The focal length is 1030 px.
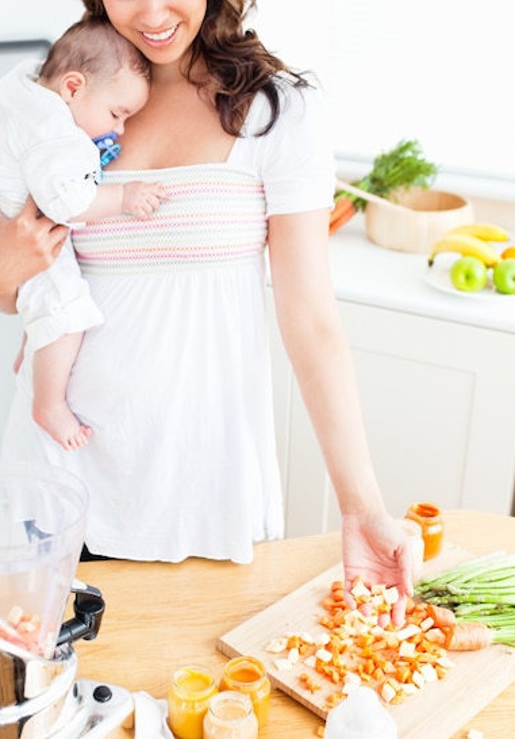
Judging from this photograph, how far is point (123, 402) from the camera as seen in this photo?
1572 millimetres

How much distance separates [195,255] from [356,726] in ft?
2.45

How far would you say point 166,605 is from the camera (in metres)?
1.40

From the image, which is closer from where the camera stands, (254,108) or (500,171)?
(254,108)

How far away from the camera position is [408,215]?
276 centimetres

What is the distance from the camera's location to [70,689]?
1047mm

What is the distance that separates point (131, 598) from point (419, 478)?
1299mm

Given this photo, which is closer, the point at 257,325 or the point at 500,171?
the point at 257,325

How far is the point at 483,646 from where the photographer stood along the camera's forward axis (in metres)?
1.31

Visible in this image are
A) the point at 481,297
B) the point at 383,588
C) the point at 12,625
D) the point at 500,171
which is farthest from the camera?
the point at 500,171

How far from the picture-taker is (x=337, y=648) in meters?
1.27

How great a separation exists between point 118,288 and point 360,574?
55cm

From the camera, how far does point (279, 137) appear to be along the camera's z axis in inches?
57.4

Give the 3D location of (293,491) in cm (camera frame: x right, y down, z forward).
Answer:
(10, 33, 277)

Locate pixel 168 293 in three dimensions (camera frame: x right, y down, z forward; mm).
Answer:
(-133, -114, 1532)

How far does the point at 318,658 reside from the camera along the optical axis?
1259 millimetres

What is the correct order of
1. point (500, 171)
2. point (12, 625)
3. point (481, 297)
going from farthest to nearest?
point (500, 171)
point (481, 297)
point (12, 625)

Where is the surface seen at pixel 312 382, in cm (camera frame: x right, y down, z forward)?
(8, 2, 148)

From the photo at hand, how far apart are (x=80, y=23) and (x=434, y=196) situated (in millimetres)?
1596

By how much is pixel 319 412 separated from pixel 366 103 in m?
1.89

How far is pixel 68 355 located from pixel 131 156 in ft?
1.05

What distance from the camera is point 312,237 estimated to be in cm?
148
